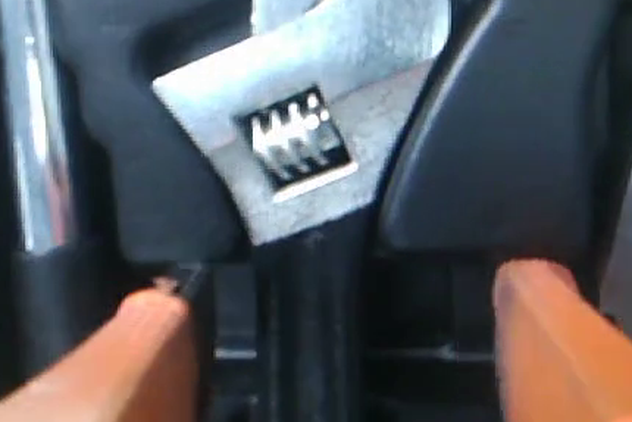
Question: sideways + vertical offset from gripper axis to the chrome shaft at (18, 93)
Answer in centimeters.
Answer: 5.6 to the left, 3.5 up

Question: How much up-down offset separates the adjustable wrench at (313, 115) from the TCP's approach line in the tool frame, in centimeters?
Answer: 3.4 up

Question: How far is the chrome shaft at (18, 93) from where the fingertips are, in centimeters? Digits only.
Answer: 6.7

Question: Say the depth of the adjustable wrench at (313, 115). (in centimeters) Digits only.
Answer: 11.2

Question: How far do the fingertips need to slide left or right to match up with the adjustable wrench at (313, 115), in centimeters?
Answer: 0.7 to the left

